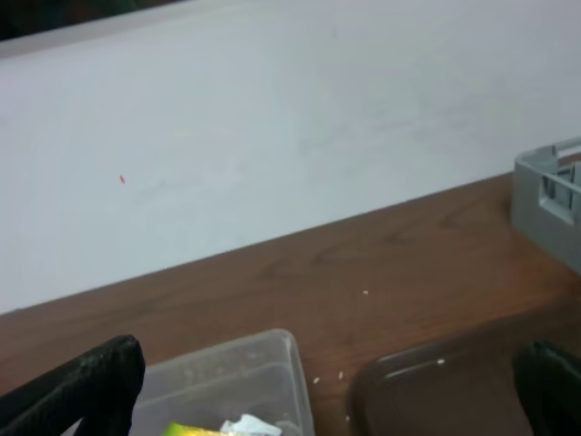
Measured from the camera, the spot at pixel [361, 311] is 0.474 metres away.
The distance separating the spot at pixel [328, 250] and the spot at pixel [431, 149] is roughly 0.246 metres.
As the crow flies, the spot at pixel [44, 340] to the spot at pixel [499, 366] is 0.606 metres.
